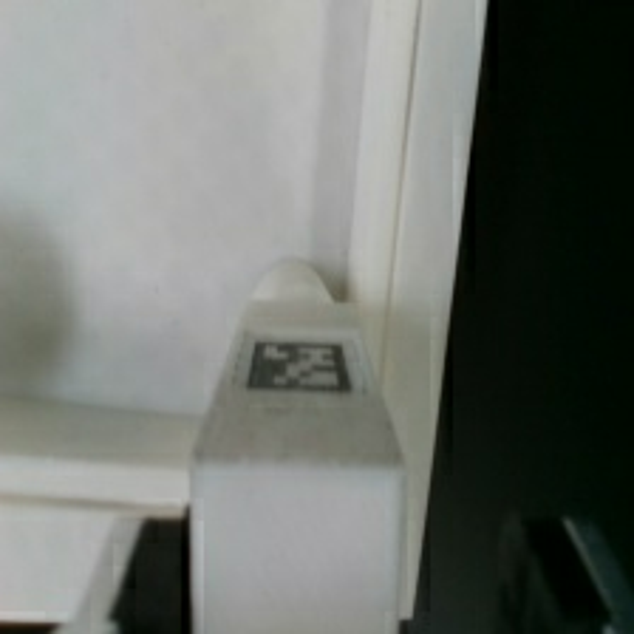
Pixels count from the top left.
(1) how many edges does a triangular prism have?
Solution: A triangular prism has nine edges.
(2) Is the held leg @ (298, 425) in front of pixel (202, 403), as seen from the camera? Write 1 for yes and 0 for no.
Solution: 1
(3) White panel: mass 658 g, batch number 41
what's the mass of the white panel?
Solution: The white panel's mass is 658 g.
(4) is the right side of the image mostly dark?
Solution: Yes, the right side is mostly black.
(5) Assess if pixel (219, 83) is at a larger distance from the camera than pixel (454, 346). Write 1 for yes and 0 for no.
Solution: 0
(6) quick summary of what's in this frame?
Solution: A close wrist-camera view of a pale block-shaped part in front of a white panel with raised edges, with a dark area to the right.
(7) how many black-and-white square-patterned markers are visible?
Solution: Just one
